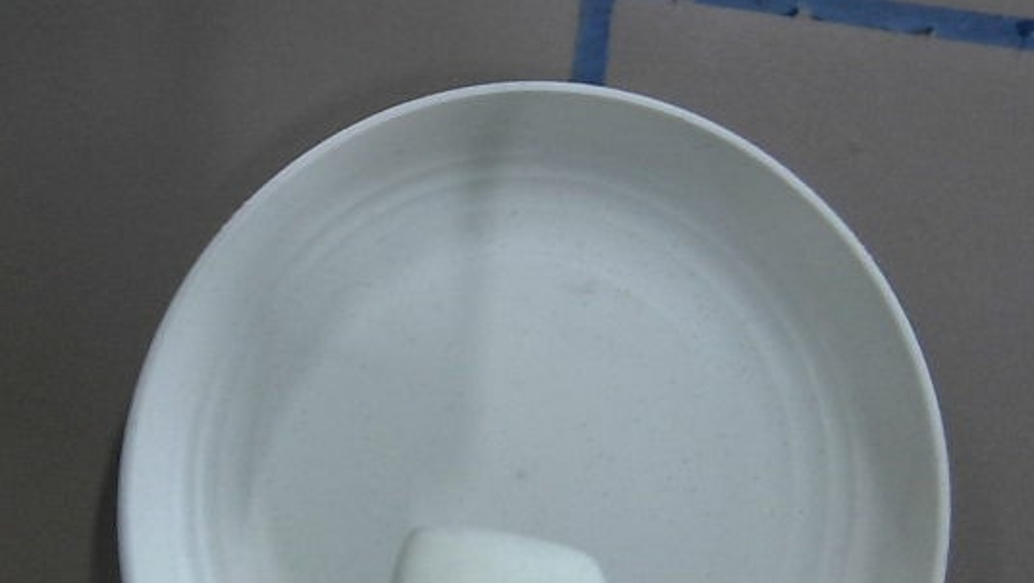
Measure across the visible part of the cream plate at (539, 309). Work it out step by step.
True size ≈ 20.2 cm
Edge pixels: (132, 411), (936, 411)
Size in the image = 936 - 132 = 804 px
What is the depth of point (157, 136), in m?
0.260
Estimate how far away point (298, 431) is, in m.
0.245
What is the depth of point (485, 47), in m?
0.266
